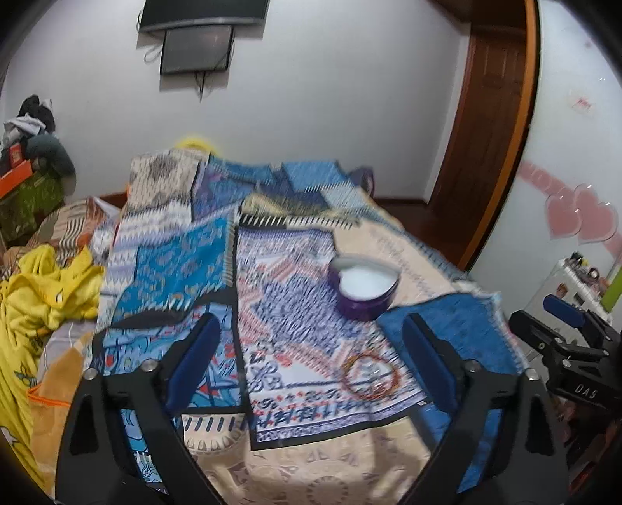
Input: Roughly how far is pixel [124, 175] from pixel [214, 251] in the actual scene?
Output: Around 1414 millimetres.
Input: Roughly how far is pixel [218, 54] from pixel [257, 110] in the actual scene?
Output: Around 450 millimetres.
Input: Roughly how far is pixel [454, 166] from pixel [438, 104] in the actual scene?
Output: Around 578 millimetres.
